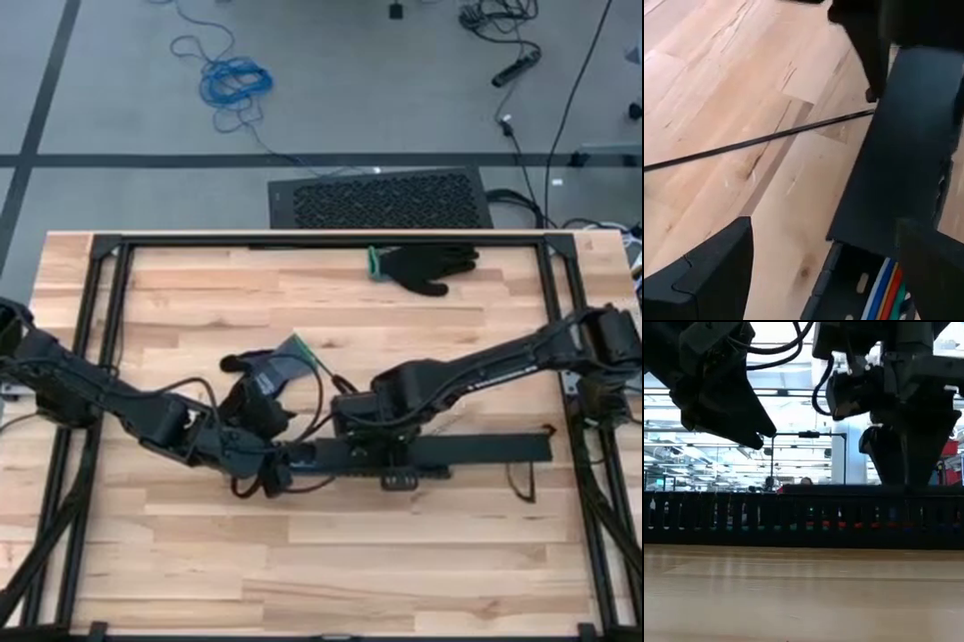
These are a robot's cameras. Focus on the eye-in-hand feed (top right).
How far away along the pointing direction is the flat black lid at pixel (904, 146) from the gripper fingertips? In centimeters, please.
The flat black lid at pixel (904, 146) is 9.4 cm ahead.
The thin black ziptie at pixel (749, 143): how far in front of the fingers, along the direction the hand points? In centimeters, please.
About 15.7 cm, forward only.
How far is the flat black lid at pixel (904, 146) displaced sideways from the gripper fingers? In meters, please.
It comes to 0.054 m right.
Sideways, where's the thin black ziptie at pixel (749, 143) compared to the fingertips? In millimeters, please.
52 mm left to line up with the thin black ziptie at pixel (749, 143).
